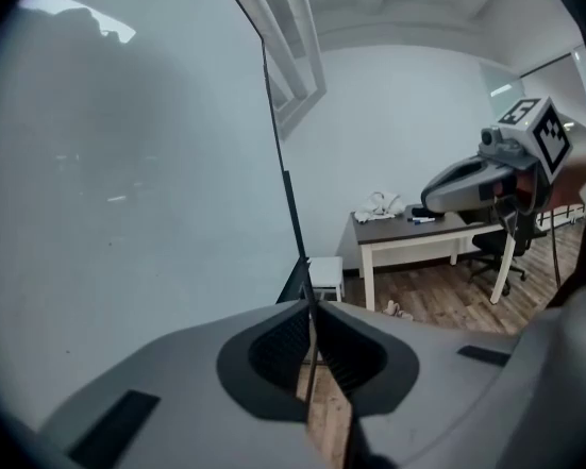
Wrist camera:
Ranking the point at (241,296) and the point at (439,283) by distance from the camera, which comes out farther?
The point at (439,283)
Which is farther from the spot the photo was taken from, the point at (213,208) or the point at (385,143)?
The point at (385,143)
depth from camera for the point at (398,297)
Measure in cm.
126.7 cm
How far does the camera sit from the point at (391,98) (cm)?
106.7 cm
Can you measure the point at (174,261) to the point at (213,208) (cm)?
9.4 cm
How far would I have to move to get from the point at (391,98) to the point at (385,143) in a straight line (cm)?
48.4 cm
